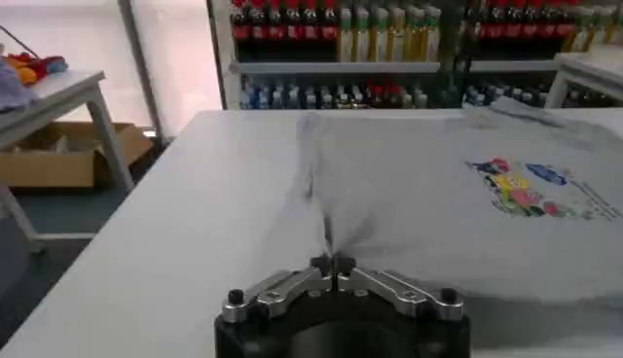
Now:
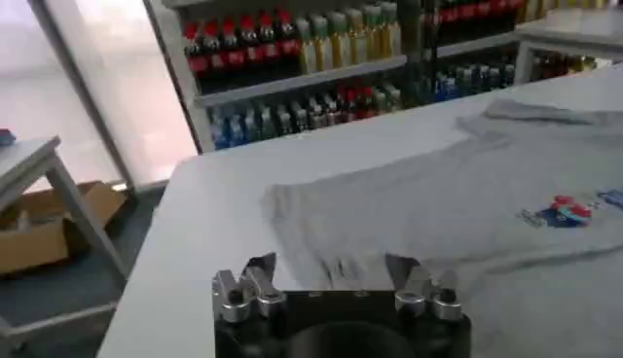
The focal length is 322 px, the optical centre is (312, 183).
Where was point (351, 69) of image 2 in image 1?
[384, 66]
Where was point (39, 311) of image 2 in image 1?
[59, 227]
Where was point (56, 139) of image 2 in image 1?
[102, 74]
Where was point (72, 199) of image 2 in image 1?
[104, 130]
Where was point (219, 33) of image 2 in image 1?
[266, 6]
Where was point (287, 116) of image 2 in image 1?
[313, 98]
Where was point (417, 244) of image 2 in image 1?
[365, 211]
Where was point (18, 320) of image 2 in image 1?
[44, 229]
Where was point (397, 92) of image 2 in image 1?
[424, 97]
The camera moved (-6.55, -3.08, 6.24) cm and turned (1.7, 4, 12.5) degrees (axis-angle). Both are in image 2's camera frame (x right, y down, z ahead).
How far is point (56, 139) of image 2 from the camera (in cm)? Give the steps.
Match in image 1: (102, 74)
Lens distortion: small
Corrected for the turn = (102, 74) rotated by (-1.7, -4, -12.5) degrees = (51, 132)
Parallax in y = 132 - 139 = -7 px, too small to triangulate
Depth ~ 89.8 cm
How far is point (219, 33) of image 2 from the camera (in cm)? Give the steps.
Match in image 1: (266, 6)
Lens distortion: small
Corrected for the turn = (266, 6) rotated by (-1.7, -4, -12.5) degrees = (207, 32)
Parallax in x = 207 - 219 = -12 px
Pixels from centre = 207 - 312 = -105 px
Depth = (focal length * move right - pixels from centre * move ahead) / parallax = (322 * (-6.55) - (-105) * 6.24) / (-12) = (-2109.1 - (-655.2)) / (-12) = -1453.9 / (-12) = 121.2 cm
